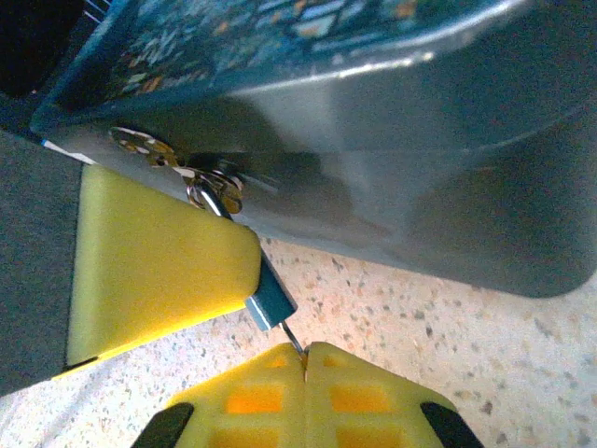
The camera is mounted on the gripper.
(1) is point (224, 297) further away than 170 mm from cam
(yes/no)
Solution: no
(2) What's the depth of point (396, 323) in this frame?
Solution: 118 mm
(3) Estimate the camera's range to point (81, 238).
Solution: 63 mm
